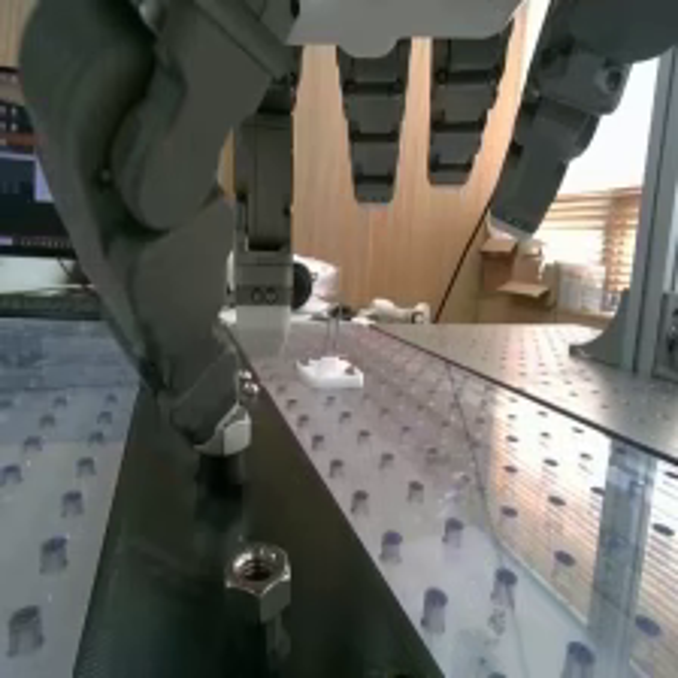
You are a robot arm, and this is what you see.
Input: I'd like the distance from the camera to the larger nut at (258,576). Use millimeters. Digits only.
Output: 88
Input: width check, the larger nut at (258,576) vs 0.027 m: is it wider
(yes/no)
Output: No
